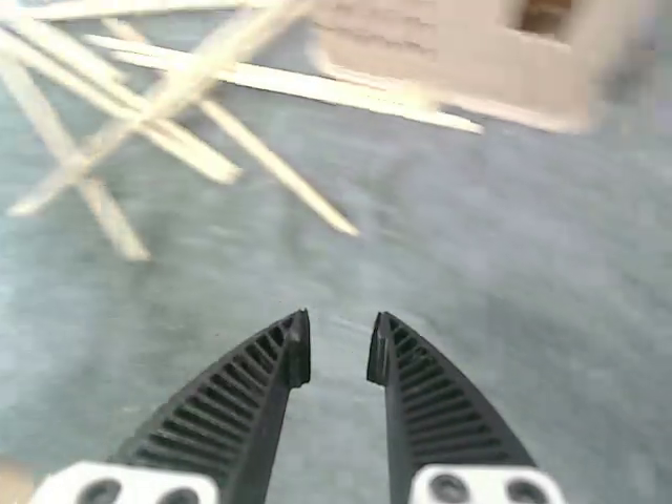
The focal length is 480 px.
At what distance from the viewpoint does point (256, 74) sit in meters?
0.266

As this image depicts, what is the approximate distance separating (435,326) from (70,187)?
21.2 centimetres

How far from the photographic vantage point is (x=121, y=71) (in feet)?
0.935

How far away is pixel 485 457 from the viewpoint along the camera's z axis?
0.083m

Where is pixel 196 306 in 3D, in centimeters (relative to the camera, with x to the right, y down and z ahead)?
(-6.7, 2.9, 23.8)

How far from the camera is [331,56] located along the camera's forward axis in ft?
0.824

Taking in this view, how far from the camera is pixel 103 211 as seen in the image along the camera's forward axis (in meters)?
0.261

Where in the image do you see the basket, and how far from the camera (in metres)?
(462, 54), 0.216 metres

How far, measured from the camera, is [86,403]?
0.776 ft

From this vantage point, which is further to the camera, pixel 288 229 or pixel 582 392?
pixel 288 229

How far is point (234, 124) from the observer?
0.260 meters

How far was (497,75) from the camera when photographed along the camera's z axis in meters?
0.221

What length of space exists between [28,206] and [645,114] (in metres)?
0.324

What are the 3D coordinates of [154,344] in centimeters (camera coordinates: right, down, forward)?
(-8.8, 4.8, 23.7)

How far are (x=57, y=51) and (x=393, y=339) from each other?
298 mm

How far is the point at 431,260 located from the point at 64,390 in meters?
0.193

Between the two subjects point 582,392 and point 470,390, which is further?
point 582,392

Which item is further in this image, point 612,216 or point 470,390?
point 612,216
